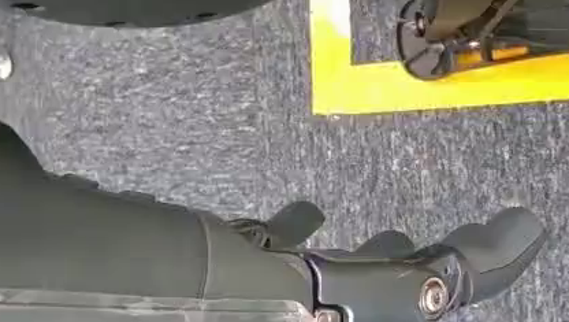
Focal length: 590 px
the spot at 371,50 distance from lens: 701 mm.
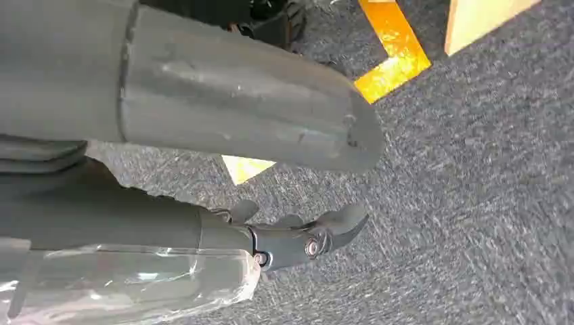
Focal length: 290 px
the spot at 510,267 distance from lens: 507 mm.
